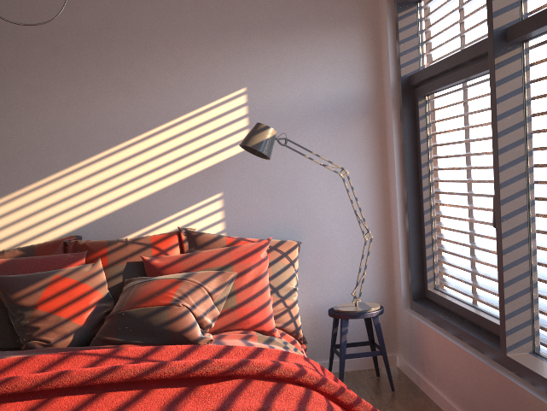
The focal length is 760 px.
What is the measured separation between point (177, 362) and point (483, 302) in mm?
1730

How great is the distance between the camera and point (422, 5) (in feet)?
14.8

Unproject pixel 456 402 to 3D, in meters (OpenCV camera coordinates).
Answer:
(0.93, 1.00, 3.76)

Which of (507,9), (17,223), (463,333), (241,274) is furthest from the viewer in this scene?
(17,223)

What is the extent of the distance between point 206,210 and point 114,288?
82 cm

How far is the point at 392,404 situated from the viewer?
4.14 m

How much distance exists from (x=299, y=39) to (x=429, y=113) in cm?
96

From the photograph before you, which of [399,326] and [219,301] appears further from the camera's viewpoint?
[399,326]

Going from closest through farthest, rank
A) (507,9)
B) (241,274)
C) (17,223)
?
(507,9) → (241,274) → (17,223)

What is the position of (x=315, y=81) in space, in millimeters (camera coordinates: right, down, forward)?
(267, -782, 4825)

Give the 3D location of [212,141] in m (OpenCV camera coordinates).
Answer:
(-0.38, -0.40, 4.78)

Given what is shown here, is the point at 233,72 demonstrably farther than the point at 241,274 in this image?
Yes

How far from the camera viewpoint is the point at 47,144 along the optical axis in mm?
4684

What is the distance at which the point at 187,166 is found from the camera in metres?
4.76

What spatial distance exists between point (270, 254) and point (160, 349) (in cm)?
147

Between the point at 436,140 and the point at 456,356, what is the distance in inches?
51.8

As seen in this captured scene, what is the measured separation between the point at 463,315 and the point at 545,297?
3.02ft

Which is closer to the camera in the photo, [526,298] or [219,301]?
[526,298]

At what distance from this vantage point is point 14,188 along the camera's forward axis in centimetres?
467

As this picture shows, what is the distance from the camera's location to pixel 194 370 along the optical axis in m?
2.81

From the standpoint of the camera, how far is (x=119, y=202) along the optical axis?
474 cm

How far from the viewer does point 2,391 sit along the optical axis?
2734 millimetres

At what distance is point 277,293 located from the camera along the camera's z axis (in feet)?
14.3
